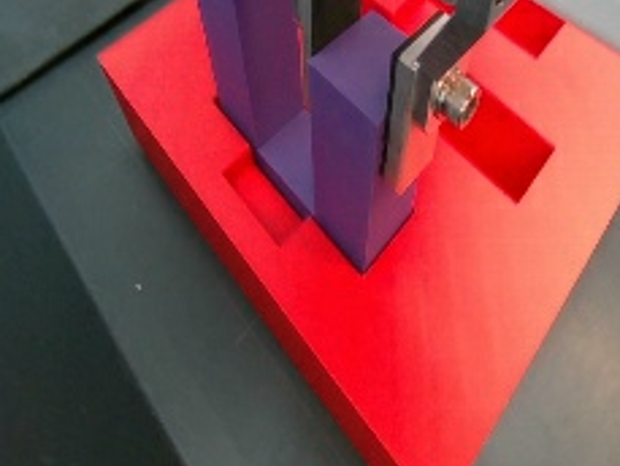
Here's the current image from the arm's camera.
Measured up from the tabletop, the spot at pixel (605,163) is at 0.053 meters.
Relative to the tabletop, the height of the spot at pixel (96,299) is 0.000 meters.
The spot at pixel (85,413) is 0.040 meters above the tabletop.
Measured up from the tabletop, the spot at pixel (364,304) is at 0.052 meters.
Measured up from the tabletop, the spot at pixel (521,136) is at 0.045 meters.
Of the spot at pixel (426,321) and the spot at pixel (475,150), the spot at pixel (475,150) is lower.
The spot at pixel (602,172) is 0.053 meters above the tabletop.
